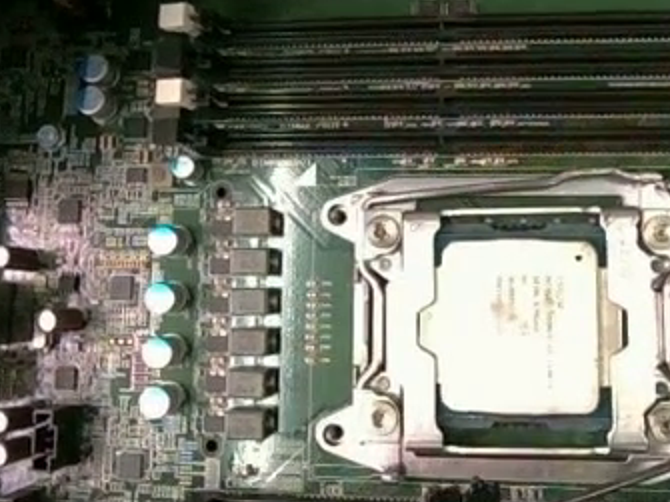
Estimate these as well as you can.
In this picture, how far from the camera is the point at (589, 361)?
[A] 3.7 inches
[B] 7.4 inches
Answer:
[B]
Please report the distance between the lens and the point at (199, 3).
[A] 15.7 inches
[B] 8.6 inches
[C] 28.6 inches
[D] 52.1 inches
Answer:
[B]
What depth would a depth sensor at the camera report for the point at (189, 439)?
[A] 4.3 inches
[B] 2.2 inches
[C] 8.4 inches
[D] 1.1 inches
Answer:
[C]
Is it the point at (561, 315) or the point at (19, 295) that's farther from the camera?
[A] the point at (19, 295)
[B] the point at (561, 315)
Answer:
[A]
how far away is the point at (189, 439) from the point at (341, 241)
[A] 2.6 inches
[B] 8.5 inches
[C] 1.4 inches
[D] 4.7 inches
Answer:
[A]
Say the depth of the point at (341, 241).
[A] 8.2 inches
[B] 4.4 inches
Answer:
[A]
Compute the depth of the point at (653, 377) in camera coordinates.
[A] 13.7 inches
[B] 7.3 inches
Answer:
[B]
